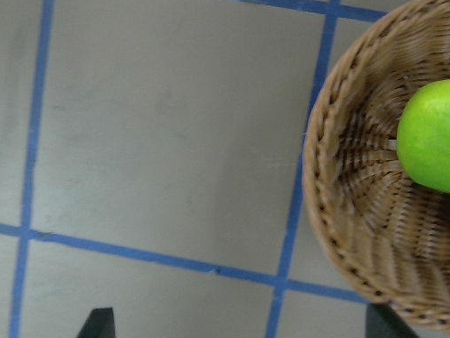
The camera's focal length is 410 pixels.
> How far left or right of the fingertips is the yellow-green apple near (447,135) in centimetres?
15.0 cm right
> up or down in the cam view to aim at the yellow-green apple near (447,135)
Up
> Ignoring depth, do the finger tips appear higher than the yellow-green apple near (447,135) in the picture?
No
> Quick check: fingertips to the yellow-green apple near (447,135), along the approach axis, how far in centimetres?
12.8 cm
